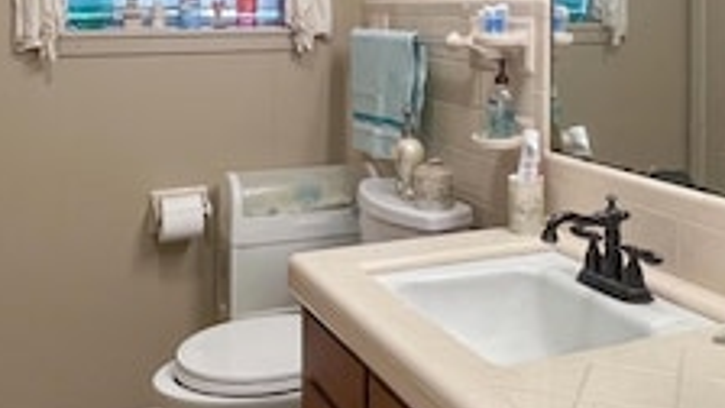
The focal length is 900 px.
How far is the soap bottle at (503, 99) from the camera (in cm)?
201.0
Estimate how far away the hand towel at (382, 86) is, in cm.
238.7
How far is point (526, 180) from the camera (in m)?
1.859
